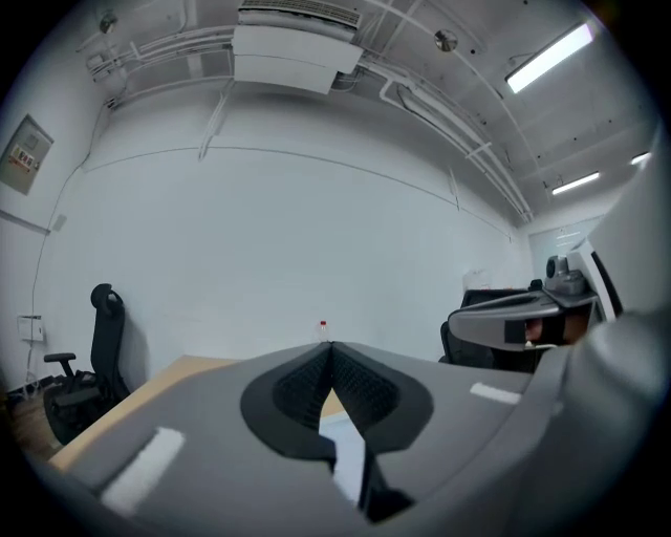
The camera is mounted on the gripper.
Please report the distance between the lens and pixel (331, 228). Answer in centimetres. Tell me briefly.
The depth is 102.9 cm.
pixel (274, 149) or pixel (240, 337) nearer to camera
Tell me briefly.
pixel (240, 337)
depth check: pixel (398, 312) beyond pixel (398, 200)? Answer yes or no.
no
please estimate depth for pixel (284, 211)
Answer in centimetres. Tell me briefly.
Its depth is about 94.1 cm.
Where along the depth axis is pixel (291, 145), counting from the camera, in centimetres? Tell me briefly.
It's roughly 102.4 cm from the lens.
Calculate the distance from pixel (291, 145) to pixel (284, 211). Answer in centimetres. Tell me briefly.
They're about 59.1 cm apart.
